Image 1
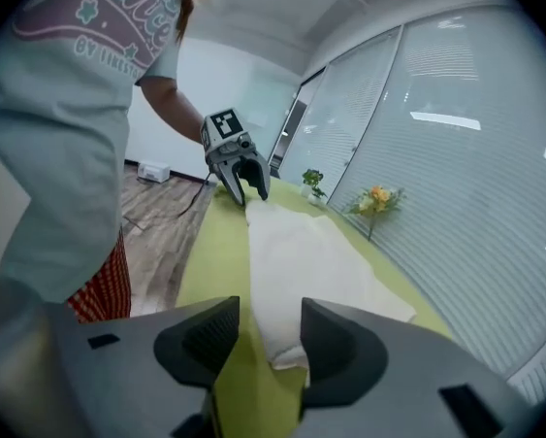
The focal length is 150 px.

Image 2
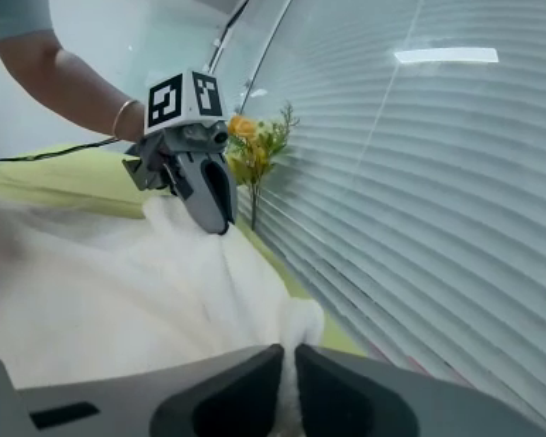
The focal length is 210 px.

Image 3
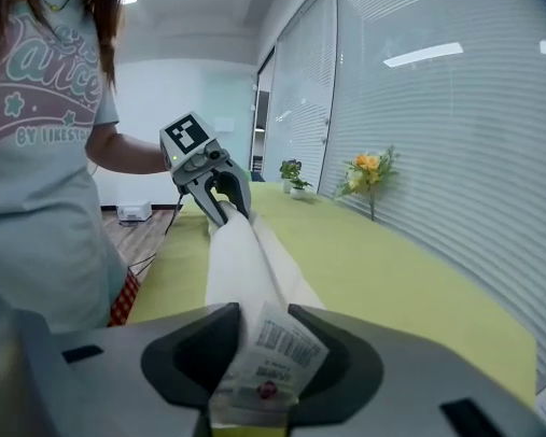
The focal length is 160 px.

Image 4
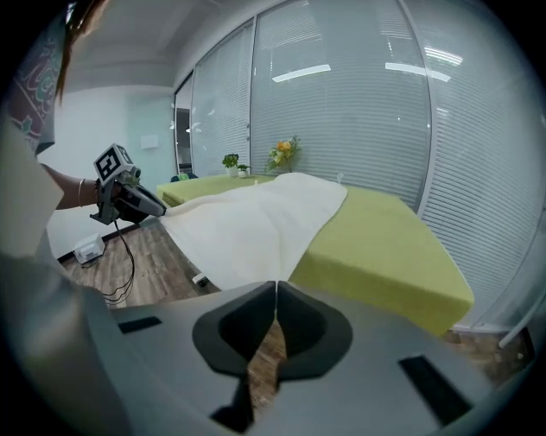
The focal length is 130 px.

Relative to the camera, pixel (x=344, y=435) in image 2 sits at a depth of 5 centimetres.
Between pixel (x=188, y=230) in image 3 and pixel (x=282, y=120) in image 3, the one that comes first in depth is pixel (x=188, y=230) in image 3.
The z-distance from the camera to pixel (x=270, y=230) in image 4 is 17 centimetres.
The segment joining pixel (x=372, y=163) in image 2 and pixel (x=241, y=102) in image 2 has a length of 62 centimetres.
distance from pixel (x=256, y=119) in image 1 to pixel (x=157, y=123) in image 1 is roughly 170 centimetres
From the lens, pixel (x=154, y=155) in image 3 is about 28 centimetres away.
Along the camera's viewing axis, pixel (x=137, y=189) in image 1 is 149 centimetres out.
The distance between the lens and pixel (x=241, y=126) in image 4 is 87 centimetres.
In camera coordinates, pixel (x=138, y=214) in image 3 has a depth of 187 centimetres.
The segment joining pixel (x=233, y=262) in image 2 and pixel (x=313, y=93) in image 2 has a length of 37 centimetres.
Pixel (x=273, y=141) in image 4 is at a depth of 78 centimetres.
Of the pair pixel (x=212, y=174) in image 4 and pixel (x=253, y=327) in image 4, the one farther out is pixel (x=212, y=174) in image 4.
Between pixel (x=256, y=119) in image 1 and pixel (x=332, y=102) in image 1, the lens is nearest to pixel (x=332, y=102) in image 1.
